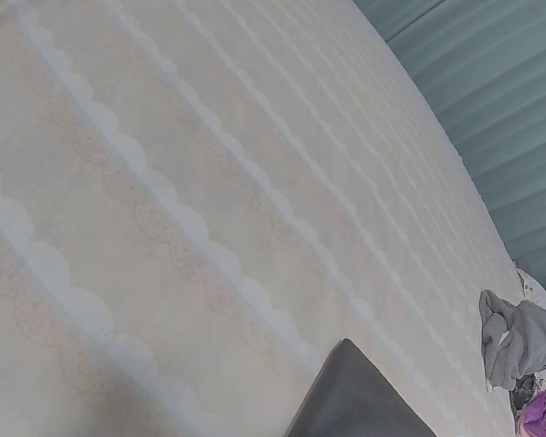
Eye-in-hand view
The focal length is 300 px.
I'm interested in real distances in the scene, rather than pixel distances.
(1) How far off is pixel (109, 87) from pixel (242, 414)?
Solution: roughly 21.8 cm
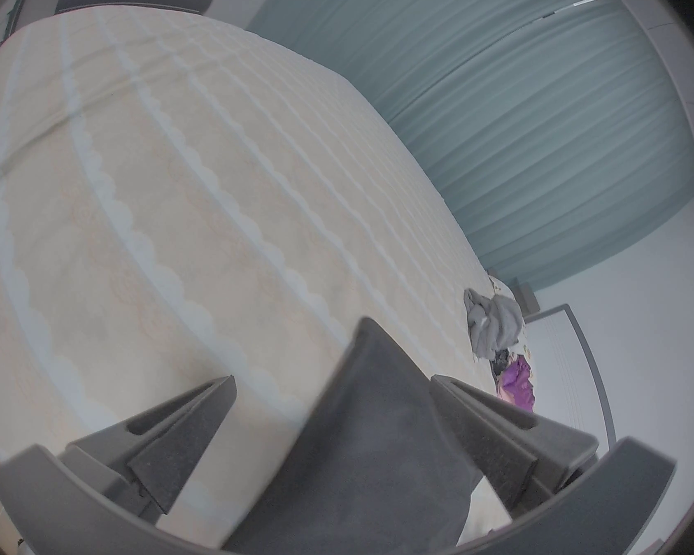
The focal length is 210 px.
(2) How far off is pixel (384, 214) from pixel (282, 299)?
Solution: roughly 26.0 cm
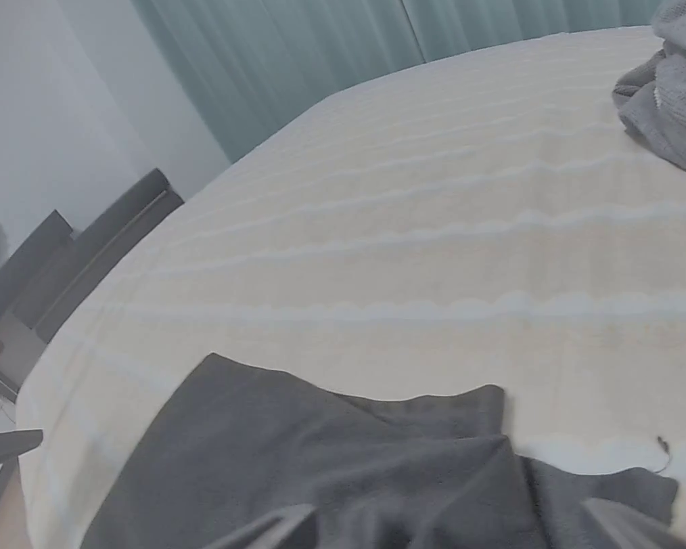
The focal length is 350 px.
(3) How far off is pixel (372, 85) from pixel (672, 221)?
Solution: roughly 116.2 cm
